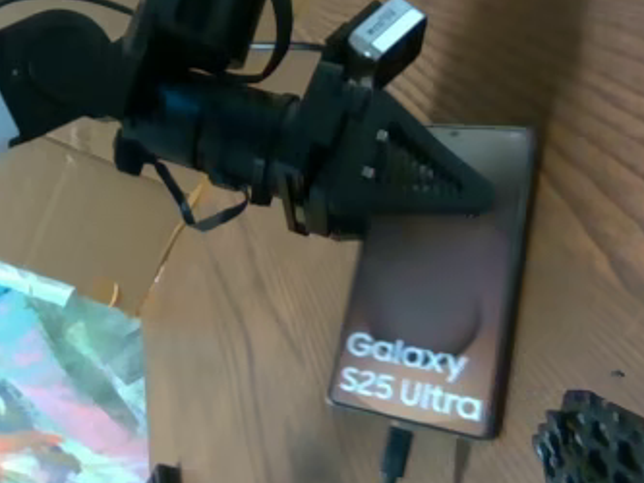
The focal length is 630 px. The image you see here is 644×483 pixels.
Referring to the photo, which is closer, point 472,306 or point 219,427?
point 472,306

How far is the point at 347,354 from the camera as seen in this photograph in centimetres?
34.0

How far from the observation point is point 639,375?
263mm

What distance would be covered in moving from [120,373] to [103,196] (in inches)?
12.68

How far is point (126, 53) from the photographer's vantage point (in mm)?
319

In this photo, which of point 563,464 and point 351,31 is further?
point 351,31

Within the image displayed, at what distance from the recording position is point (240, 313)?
594mm

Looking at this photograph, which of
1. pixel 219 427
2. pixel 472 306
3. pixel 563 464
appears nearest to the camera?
pixel 563 464

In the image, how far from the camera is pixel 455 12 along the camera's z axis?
46.5 cm

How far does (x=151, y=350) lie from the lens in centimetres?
79.3

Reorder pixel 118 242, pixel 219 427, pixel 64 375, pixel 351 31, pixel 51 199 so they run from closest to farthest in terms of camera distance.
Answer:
pixel 351 31, pixel 219 427, pixel 51 199, pixel 118 242, pixel 64 375

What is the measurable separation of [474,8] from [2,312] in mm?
768

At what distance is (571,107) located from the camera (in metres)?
0.342

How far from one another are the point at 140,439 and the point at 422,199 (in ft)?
2.938

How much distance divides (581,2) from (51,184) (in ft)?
2.171

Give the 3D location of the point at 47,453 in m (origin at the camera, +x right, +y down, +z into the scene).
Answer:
(-0.473, 0.368, 1.022)

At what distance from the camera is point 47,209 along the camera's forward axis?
0.808 meters

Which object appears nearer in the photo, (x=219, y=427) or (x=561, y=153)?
(x=561, y=153)

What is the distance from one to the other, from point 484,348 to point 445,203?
0.239 feet

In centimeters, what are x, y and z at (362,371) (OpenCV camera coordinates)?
(1.9, 6.7, 33.4)

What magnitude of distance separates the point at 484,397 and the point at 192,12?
245mm

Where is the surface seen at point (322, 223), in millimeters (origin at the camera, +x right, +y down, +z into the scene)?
(-1, -10, 339)

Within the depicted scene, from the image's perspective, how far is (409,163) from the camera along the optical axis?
0.328m
